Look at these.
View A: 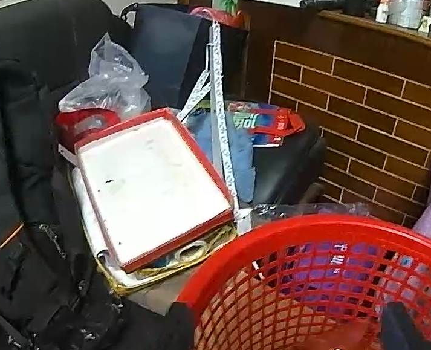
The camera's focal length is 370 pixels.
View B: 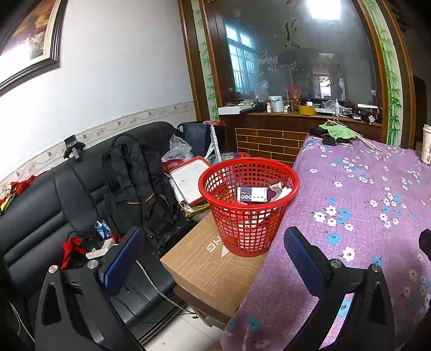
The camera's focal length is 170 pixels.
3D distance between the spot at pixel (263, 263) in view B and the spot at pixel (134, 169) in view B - 690 mm
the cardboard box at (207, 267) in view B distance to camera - 351 mm
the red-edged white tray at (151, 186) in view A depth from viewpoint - 654 mm
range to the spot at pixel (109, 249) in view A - 575 mm
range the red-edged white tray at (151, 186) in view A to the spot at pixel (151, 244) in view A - 121 mm
